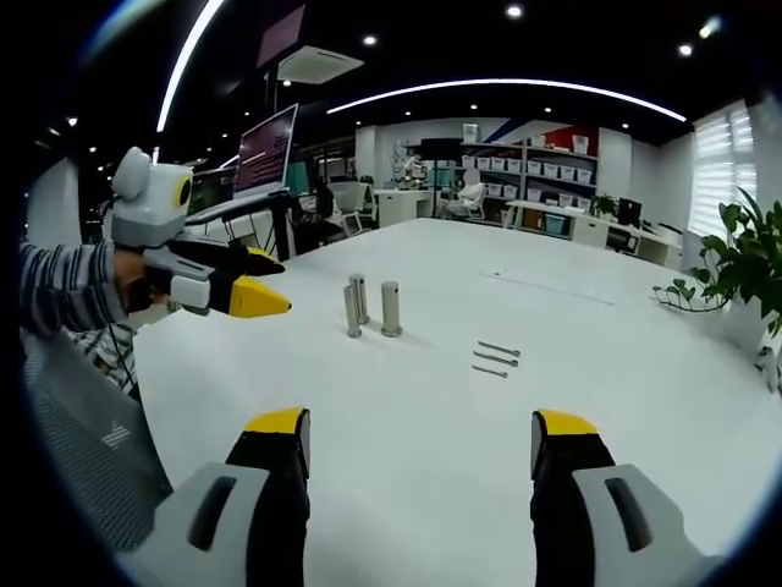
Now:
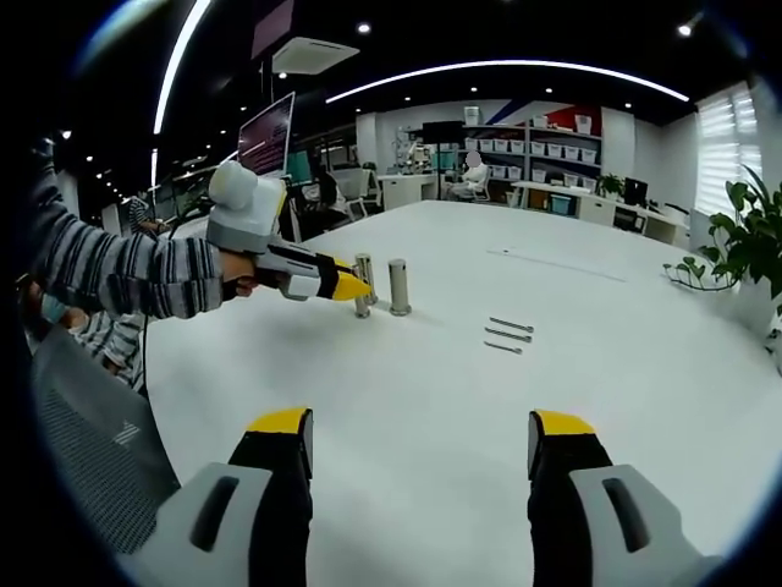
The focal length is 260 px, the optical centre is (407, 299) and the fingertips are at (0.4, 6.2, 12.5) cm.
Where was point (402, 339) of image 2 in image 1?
[393, 360]
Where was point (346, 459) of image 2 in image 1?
[339, 473]
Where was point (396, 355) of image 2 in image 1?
[386, 375]
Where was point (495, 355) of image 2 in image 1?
[483, 378]
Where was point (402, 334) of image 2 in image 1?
[393, 355]
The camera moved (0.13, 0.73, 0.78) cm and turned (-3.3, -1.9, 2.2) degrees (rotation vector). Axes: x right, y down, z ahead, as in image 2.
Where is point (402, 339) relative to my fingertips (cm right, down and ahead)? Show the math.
Same point in image 1: (393, 360)
Lens distortion: small
With the camera's turn undone = (393, 360) rotated by (3.3, 1.9, -2.2) degrees = (404, 345)
Shift in y = 345 - 339 = 6 px, too small to triangulate
Estimated depth: about 26.5 cm
Right of the camera = (x - centre x) * depth / focal length = (402 - 407) * 26.5 / 260 = -0.5 cm
Down from the camera = (y - centre y) * depth / focal length = (339 - 299) * 26.5 / 260 = 4.1 cm
Offset = (right, down, depth) - fingertips = (-0.5, 4.1, 26.5) - (0.4, 6.2, 12.5) = (-0.9, -2.1, 14.0) cm
Would the fingertips close on that exact spot? no
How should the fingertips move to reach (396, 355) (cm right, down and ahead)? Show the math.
Same point in image 1: (386, 375)
Lens distortion: small
With the camera's turn undone = (386, 375) rotated by (3.3, 1.9, -2.2) degrees = (398, 359)
Shift in y = 359 - 355 = 4 px, too small to triangulate
Estimated depth: about 24.4 cm
Right of the camera = (x - centre x) * depth / focal length = (396 - 407) * 24.4 / 260 = -1.0 cm
Down from the camera = (y - centre y) * depth / focal length = (355 - 299) * 24.4 / 260 = 5.3 cm
Offset = (right, down, depth) - fingertips = (-1.0, 5.3, 24.4) - (0.4, 6.2, 12.5) = (-1.4, -0.9, 11.9) cm
Would the fingertips close on that exact spot? no
